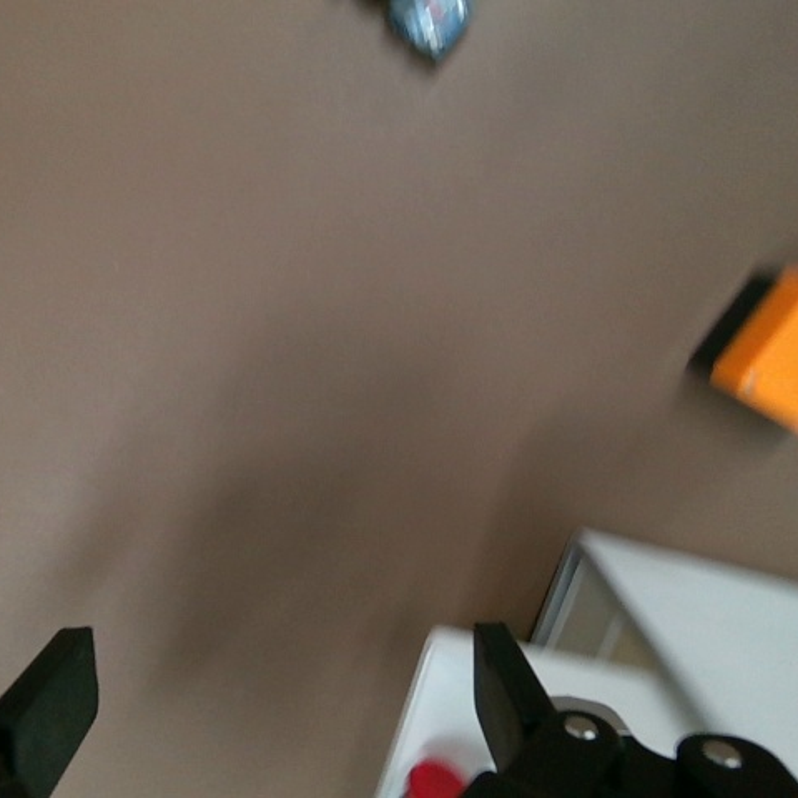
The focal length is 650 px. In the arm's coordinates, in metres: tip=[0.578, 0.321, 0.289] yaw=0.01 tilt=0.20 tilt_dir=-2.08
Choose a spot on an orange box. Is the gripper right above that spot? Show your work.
Orange box: at (793, 351)
Where the gripper would land: (350, 366)
Gap right in the picture ≈ 0.255 m
Gap up in the picture ≈ 0.026 m
Picture right, in the arm's axes = (cos(yaw), sin(yaw)) = (cos(0.01), sin(0.01)) = (1.000, 0.010)
Picture up, in the arm's axes = (-sin(yaw), cos(yaw)) = (-0.010, 1.000)
Move = gap right × picture right + gap up × picture up = 0.255 × (1.000, 0.010) + 0.026 × (-0.010, 1.000) = (0.255, 0.029) m
Target = tip + move = (0.578, 0.321) + (0.255, 0.029) = (0.833, 0.350) m
Length of the move = √(0.255² + 0.029²) = 0.257 m
Lined up (within 0.02 m)? 0.257 ≥ 0.02, so no
